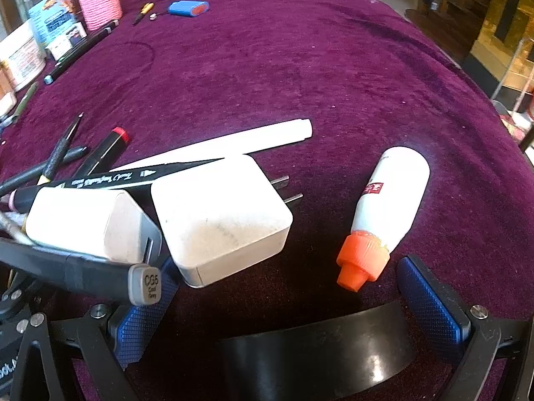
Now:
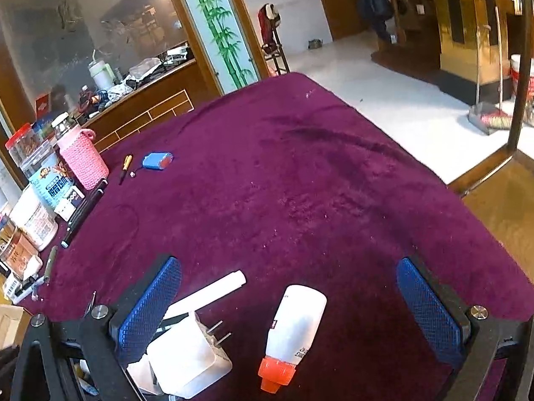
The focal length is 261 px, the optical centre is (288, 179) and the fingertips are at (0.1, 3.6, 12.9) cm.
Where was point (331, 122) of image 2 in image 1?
[403, 29]
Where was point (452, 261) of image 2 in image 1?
[522, 193]
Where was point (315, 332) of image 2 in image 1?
[415, 214]
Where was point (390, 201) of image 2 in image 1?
[469, 115]
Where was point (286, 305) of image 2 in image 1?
[388, 167]
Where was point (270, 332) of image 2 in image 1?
[366, 198]
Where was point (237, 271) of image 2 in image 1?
[302, 119]
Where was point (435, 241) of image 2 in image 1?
[509, 167]
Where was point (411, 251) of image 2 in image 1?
[489, 167]
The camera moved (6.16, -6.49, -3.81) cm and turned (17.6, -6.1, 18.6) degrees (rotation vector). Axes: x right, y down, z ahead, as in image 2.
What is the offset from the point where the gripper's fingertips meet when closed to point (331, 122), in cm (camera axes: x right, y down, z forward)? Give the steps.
Match in image 1: (403, 29)
Lens distortion: too large to triangulate
Estimated depth ≈ 34.1 cm
Right of the camera ≈ 5.8 cm
Down from the camera ≈ -7.7 cm
Offset = (right, down, depth) - fingertips = (5.8, -7.7, 34.1) - (0.1, 3.6, 12.9) = (5.7, -11.3, 21.2) cm
Between the fingers? no
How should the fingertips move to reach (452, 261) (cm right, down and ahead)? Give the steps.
Match in image 1: (522, 193)
Lens distortion: too large to triangulate
Estimated depth ≈ 14.5 cm
Right of the camera ≈ 11.1 cm
Down from the camera ≈ 5.6 cm
Offset = (right, down, depth) - fingertips = (11.1, 5.6, 14.5) - (0.1, 3.6, 12.9) = (11.0, 2.0, 1.6) cm
Between the fingers? no
